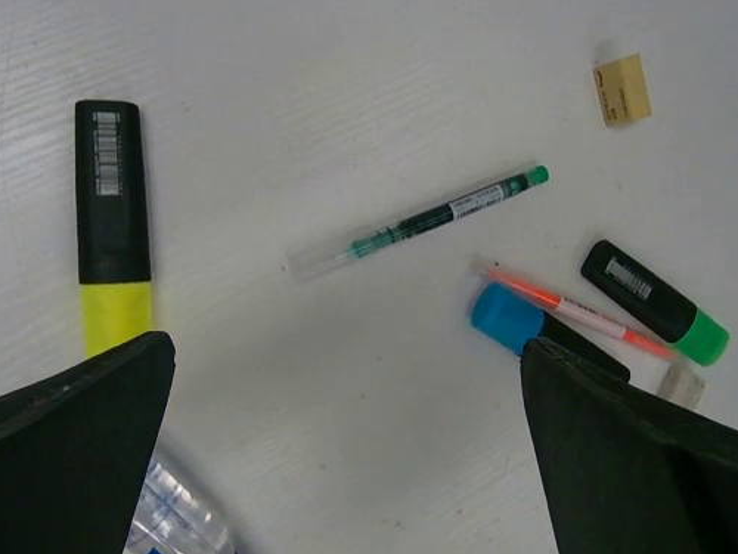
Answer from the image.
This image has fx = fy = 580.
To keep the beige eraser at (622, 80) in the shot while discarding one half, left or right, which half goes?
left

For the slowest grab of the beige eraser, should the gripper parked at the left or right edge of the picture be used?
left

